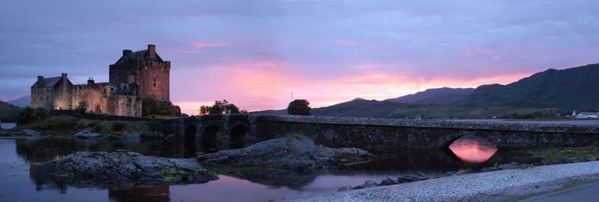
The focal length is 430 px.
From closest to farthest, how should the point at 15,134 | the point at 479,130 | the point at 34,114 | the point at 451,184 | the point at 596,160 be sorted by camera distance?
the point at 451,184 → the point at 596,160 → the point at 479,130 → the point at 15,134 → the point at 34,114

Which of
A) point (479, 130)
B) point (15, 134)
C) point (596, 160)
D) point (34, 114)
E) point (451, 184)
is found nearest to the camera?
point (451, 184)

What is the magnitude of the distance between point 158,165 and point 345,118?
62.9 feet

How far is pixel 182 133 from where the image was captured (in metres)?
57.7

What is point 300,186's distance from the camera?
2145 centimetres

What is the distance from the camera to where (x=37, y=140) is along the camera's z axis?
51.8 m

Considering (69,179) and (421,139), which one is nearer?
(69,179)

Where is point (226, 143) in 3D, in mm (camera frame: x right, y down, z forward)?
(-7948, 4646, 47312)

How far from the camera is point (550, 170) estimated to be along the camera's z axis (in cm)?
1769

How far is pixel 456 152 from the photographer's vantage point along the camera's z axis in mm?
34094

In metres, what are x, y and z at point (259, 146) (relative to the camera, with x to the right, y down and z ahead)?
(-2.81, 3.16, 30.53)

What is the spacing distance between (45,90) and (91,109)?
11.0 metres

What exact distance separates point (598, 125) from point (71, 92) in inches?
3058

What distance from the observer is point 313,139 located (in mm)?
39875

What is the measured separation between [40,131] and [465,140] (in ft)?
189

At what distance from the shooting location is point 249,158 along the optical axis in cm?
2922

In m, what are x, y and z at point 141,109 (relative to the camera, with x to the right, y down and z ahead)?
(-26.01, 1.35, 71.38)

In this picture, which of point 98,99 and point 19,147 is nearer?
point 19,147

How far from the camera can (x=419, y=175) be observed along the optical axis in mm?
21344

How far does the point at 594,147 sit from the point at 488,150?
10.1 m

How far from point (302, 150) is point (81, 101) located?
58921 millimetres

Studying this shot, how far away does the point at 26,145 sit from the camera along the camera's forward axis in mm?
43969

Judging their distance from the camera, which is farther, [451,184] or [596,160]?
[596,160]
